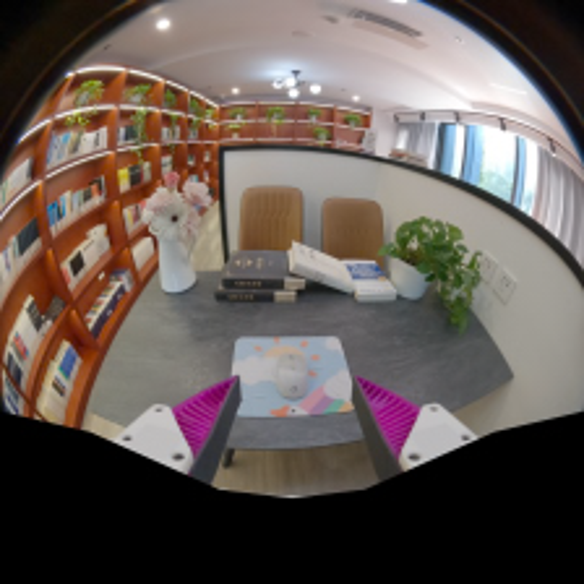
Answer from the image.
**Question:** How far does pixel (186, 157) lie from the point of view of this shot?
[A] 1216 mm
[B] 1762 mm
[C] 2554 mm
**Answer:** C

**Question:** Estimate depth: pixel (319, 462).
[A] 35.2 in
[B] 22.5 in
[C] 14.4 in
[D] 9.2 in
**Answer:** A

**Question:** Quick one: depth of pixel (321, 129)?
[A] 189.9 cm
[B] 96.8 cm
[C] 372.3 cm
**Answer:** C

